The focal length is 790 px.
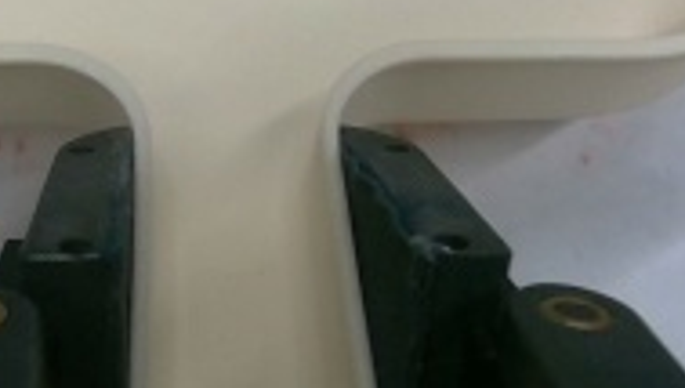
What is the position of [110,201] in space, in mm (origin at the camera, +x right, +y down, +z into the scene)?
(-24, 1, 80)

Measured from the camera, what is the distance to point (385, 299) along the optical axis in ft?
0.279

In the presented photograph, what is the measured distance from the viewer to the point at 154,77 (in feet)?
0.367

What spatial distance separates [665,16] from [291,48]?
57 millimetres

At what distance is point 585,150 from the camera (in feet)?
0.508

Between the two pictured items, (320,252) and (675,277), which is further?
(675,277)

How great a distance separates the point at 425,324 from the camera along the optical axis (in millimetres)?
77

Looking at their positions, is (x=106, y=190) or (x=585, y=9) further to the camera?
(x=585, y=9)

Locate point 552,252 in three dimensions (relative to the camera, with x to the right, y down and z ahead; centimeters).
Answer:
(3.6, 1.1, 14.8)

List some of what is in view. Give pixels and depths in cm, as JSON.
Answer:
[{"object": "handle", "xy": [241, 357], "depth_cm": 10.0}]

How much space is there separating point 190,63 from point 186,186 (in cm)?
2.0

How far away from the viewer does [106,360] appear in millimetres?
72

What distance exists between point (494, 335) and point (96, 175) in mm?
45

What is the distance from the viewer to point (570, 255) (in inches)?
5.83

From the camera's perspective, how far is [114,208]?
0.260 feet

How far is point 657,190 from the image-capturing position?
153 millimetres

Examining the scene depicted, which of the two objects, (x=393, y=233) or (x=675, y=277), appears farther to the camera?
(x=675, y=277)

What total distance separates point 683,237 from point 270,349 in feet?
0.279
